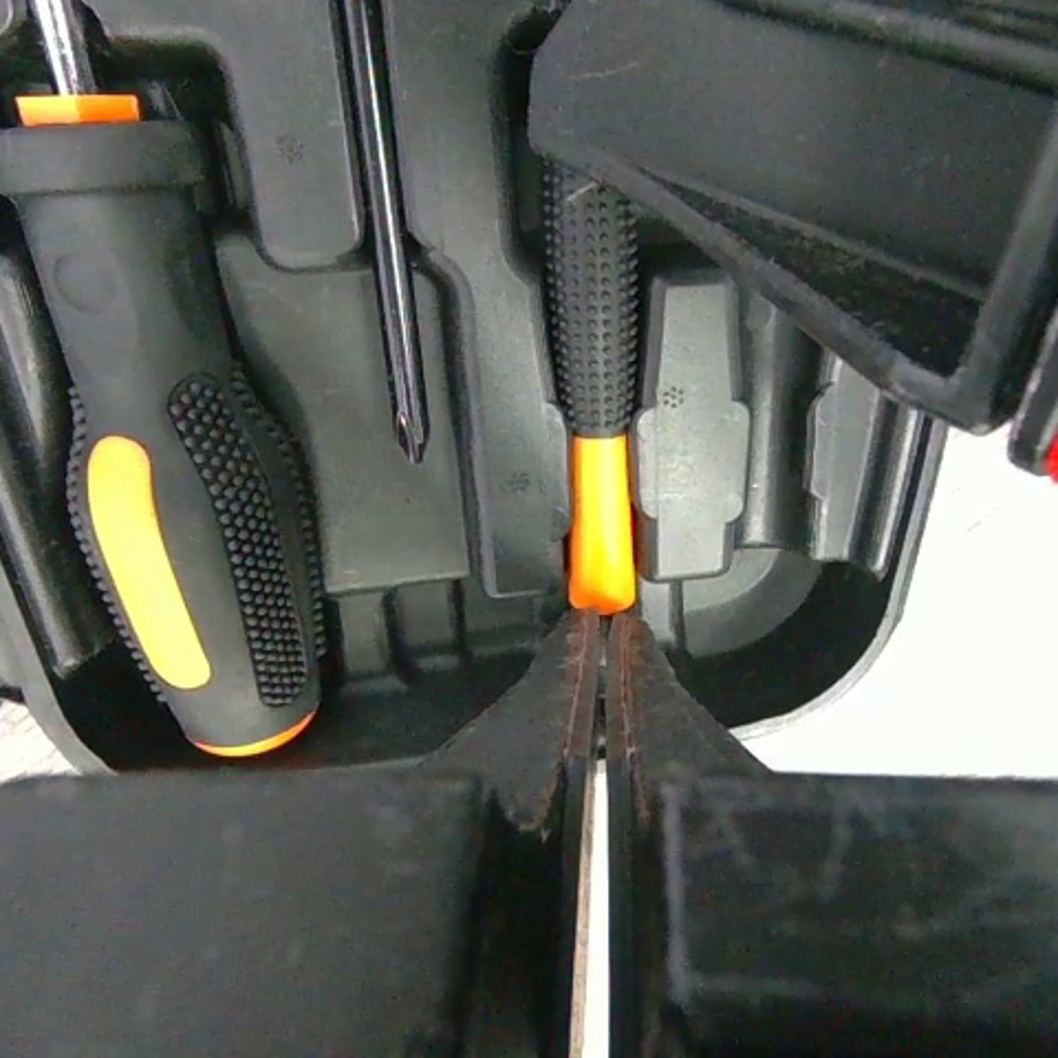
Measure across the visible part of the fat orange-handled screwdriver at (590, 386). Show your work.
Real span ≈ 1.2 cm
Edge pixels: (558, 388), (635, 385)
Span in the image = √((635 - 558)² + (388 - 385)²) = 77 px
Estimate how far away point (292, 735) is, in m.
0.143
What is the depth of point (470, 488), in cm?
13.6
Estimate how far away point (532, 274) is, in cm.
12.2
